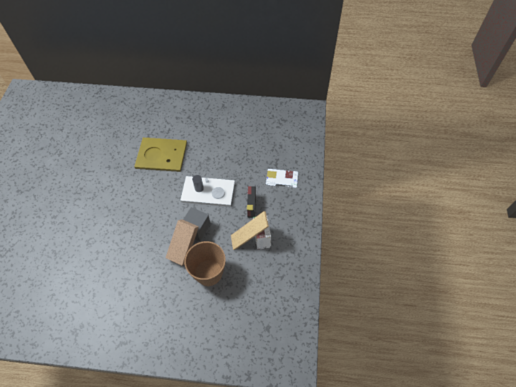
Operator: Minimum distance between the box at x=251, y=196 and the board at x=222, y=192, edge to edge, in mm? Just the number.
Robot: 43
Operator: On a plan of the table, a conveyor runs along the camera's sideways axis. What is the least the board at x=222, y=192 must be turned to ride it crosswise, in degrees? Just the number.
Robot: 83
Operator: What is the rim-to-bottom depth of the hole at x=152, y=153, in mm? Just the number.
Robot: 6
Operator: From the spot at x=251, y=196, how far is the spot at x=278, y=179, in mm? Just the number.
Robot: 119
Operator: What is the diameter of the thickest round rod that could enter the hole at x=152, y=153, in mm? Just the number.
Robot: 50
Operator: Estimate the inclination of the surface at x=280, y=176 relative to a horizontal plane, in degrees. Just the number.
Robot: 0
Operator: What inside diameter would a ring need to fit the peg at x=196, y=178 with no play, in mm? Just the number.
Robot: 26
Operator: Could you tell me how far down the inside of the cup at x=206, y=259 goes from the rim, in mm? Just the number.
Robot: 76
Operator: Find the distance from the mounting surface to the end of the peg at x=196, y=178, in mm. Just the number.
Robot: 48
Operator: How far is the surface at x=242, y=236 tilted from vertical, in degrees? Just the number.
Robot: 41
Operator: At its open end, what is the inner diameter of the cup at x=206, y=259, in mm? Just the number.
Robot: 90
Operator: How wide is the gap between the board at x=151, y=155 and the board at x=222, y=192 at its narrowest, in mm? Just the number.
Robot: 30
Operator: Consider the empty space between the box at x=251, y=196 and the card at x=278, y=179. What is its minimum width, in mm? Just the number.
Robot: 44
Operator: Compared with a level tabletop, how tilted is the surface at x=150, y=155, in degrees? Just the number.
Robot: 1
